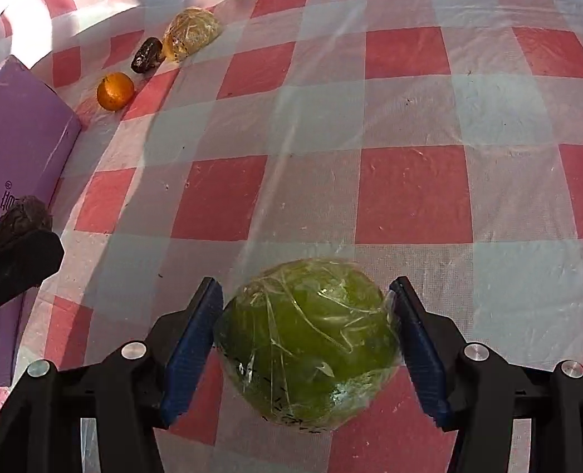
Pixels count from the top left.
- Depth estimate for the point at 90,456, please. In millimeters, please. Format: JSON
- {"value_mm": 162}
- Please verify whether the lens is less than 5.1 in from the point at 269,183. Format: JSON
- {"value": false}
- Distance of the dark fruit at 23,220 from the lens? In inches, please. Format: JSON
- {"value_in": 4.0}
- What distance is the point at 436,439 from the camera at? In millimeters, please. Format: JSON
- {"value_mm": 117}
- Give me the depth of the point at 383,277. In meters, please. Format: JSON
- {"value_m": 0.152}
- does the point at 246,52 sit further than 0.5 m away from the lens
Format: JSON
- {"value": false}
